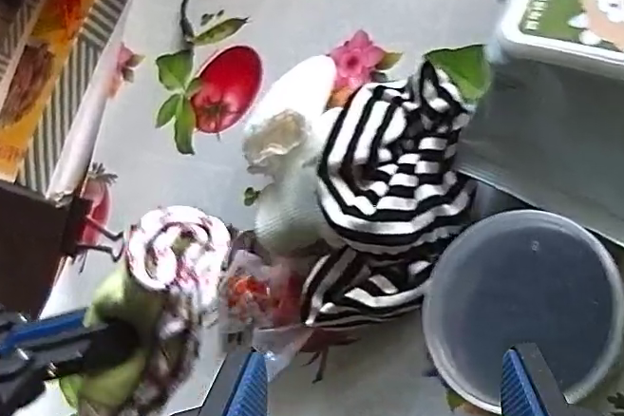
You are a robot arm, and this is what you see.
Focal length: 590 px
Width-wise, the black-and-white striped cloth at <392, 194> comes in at 66 mm.
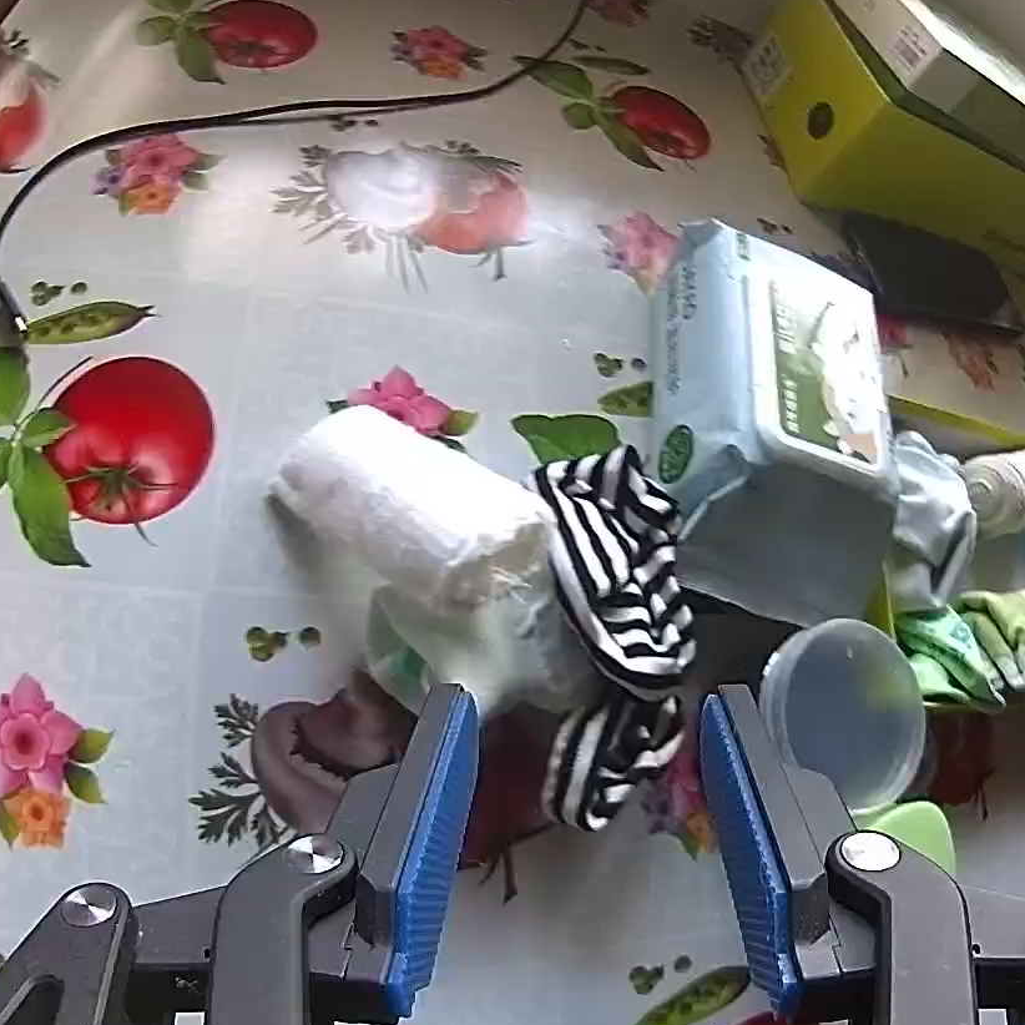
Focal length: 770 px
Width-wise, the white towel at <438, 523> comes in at 46 mm.
